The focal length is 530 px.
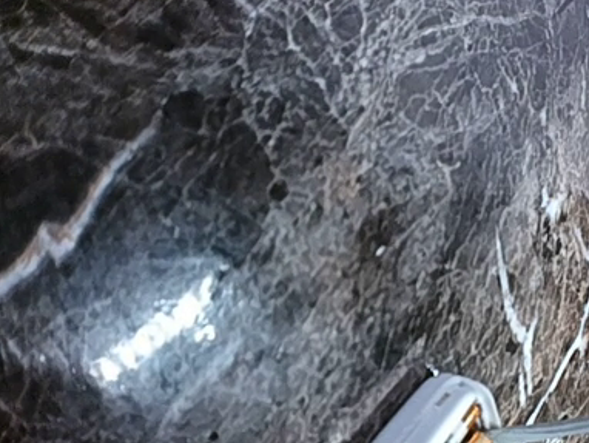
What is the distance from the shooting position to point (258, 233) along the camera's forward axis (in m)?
0.083

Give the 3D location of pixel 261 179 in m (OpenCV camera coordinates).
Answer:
(-0.005, -0.006, 0.082)

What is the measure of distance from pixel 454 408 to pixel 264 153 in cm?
7.1

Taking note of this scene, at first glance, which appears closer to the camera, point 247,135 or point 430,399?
point 247,135

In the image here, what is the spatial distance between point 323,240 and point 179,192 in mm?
29

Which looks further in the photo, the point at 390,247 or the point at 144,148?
the point at 390,247

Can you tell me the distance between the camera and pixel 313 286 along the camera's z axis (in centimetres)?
9.2

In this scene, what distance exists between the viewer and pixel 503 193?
5.18 inches

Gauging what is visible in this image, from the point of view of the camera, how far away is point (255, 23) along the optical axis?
0.254 ft

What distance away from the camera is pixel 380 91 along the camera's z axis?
97mm

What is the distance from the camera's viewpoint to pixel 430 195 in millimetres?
110

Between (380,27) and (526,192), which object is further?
(526,192)

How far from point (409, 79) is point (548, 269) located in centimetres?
9.2

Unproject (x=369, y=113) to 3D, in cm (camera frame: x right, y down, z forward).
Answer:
(1.4, -2.0, 9.5)

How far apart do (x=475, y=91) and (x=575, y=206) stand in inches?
3.10

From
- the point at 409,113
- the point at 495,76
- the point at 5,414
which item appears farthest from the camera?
the point at 495,76

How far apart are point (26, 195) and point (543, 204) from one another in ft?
0.462

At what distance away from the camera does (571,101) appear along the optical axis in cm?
15.6

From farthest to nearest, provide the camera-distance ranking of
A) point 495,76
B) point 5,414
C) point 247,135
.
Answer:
point 495,76
point 247,135
point 5,414

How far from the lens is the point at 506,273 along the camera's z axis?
0.138 meters

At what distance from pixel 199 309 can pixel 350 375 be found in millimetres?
39

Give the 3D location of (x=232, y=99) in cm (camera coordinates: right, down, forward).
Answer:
(-0.9, -1.8, 7.7)

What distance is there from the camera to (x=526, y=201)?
141 mm
